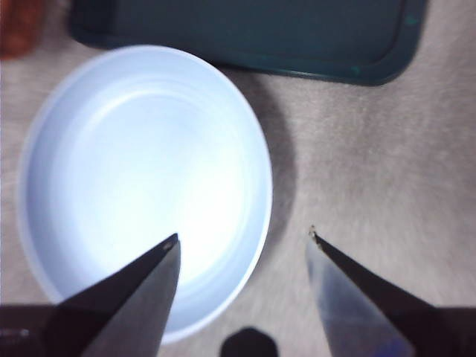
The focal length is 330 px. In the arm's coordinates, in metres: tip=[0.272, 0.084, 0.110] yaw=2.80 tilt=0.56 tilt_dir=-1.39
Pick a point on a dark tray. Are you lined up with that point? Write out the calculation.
Dark tray: at (352, 41)
Spot straight below the gripper: (291, 239)
Offset right in the picture ≈ 0.041 m
Offset up in the picture ≈ 0.125 m
Picture right, in the arm's axes = (cos(yaw), sin(yaw)) = (cos(2.80), sin(2.80)) = (-0.942, 0.335)
Picture up, in the arm's axes = (-sin(yaw), cos(yaw)) = (-0.335, -0.942)
Move = offset right * picture right + offset up * picture up = 0.041 * (-0.942, 0.335) + 0.125 * (-0.335, -0.942) = (-0.080, -0.104) m
New position = tip + move = (0.272, 0.084) + (-0.080, -0.104) = (0.192, -0.020) m
Length of the move = sqrt((-0.080)^2 + (-0.104)^2) = 0.131 m
Lined up (within 0.02 m)? 0.131 >= 0.02, so no
